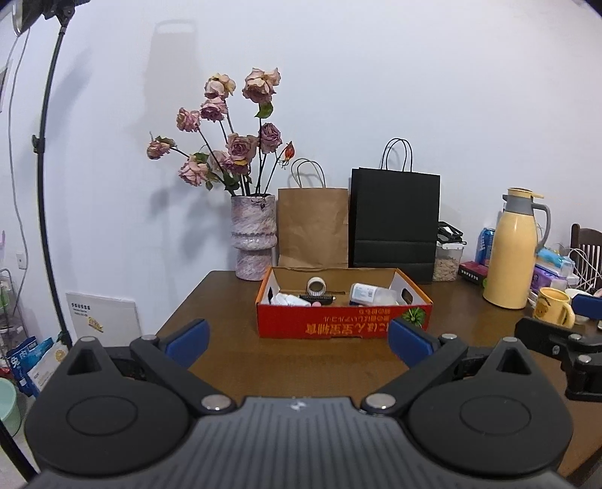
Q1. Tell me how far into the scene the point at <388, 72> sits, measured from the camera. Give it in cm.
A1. I'd say 74.0 centimeters.

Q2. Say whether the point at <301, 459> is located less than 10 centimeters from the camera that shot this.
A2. yep

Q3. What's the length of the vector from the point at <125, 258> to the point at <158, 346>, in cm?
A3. About 99.6 centimeters, straight-line.

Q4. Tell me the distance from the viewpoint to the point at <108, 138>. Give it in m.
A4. Looks like 0.788 meters.

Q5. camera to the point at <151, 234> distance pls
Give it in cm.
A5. About 87.6 centimeters from the camera.

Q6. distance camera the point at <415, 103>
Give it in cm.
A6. Its depth is about 76.4 centimeters.

